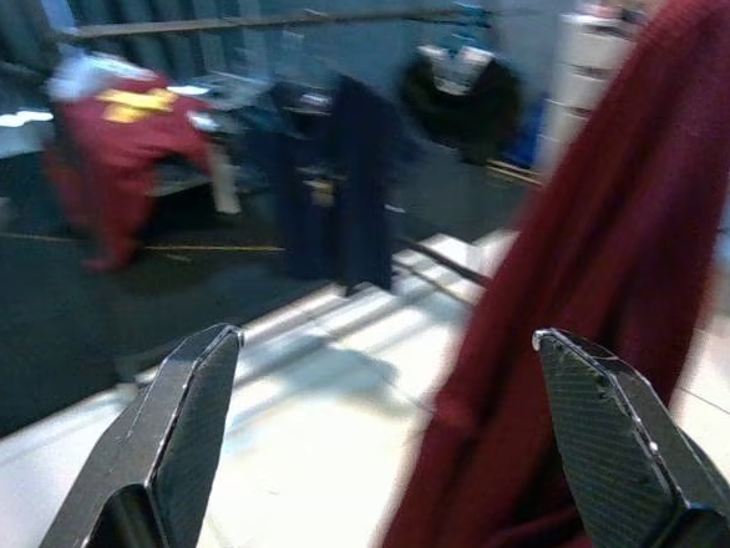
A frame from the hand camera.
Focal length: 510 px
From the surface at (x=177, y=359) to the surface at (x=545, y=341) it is 7.4 cm.
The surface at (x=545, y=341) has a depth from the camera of 10.9 cm.
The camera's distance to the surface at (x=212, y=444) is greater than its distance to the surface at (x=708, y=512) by 2.4 cm.
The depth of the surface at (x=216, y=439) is 9.2 cm.
